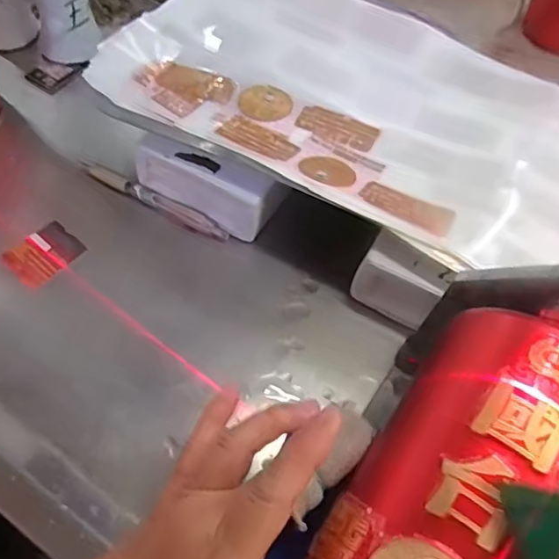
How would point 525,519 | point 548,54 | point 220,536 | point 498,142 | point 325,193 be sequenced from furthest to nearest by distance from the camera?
point 548,54 → point 498,142 → point 325,193 → point 220,536 → point 525,519

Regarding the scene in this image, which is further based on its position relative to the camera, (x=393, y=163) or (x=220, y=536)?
(x=393, y=163)

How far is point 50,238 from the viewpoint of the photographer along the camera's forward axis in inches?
16.06

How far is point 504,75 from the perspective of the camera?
18.18 inches

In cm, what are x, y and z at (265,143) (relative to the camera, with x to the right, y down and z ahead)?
(-1.1, -9.7, 41.1)

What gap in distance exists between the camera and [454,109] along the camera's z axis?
17.36 inches

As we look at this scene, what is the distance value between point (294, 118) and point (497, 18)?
10.64 inches

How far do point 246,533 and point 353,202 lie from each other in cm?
22.4

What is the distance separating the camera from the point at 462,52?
471 mm

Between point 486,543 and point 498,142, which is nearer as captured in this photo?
point 486,543

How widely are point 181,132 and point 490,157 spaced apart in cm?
22.1

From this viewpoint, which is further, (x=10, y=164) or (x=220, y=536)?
(x=10, y=164)

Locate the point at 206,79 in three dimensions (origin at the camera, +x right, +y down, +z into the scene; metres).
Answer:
(-0.058, -0.157, 0.445)

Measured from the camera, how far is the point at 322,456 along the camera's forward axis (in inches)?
9.28

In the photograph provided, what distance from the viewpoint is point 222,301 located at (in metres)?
0.416

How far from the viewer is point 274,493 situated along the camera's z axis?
0.229 metres

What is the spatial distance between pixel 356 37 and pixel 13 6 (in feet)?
1.023

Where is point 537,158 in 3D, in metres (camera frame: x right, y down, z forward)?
(0.180, -0.085, 0.423)

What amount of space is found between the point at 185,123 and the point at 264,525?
0.956ft

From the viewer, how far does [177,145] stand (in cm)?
40.5

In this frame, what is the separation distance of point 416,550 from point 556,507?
0.166ft

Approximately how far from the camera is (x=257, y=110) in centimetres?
43.2

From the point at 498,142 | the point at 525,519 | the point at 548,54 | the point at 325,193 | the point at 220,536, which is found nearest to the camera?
the point at 525,519
